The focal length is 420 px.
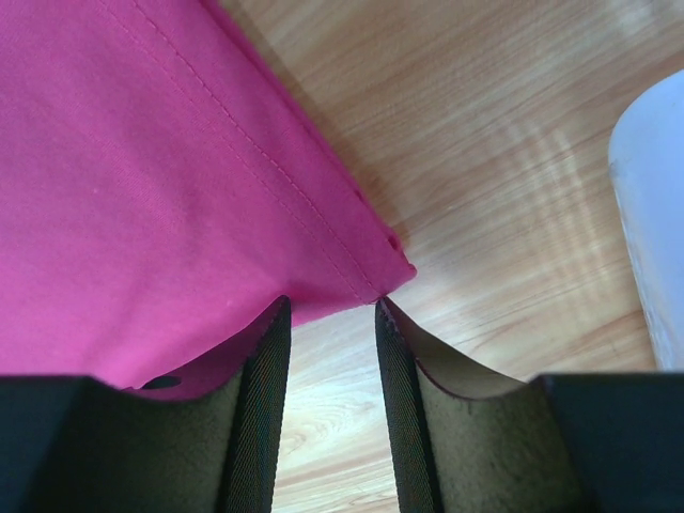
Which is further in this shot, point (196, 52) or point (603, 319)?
point (603, 319)

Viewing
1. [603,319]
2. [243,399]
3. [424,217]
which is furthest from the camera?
[603,319]

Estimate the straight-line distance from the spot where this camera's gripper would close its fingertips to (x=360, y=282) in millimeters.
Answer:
14

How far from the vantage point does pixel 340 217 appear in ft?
0.438

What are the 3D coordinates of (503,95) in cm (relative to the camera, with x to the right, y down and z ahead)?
(4.5, -4.3, 11.0)

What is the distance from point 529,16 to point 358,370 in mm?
146

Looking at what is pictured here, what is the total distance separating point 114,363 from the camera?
0.608 feet

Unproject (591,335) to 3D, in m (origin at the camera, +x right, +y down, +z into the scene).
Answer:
(0.104, 0.033, 0.167)

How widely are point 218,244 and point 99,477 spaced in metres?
0.109

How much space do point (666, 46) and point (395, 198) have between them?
0.253 feet

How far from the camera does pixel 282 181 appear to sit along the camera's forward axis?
0.414 feet

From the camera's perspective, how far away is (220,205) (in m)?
0.133

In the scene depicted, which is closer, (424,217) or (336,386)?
(424,217)

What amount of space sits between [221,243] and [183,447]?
96 mm

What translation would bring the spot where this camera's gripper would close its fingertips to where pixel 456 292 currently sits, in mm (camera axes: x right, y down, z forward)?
(46, -6, 6)

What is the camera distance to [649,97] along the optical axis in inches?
4.15

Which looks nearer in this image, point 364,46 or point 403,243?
point 364,46

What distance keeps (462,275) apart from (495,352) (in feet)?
0.160

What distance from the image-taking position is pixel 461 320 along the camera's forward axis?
0.164 m

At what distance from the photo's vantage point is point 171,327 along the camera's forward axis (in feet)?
0.556

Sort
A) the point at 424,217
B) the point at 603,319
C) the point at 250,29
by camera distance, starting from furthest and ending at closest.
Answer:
the point at 603,319
the point at 424,217
the point at 250,29

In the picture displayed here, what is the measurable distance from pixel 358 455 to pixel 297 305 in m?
0.129

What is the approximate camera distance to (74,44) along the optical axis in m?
0.104

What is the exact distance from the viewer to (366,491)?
10.57 inches

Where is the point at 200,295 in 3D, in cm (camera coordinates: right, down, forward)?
(-5.2, 1.6, 15.8)

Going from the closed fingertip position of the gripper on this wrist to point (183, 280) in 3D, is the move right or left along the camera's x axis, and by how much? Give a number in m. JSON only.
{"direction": "left", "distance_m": 0.056}

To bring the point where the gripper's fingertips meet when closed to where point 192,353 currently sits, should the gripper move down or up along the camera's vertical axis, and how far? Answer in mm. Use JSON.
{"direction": "down", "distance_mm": 22}
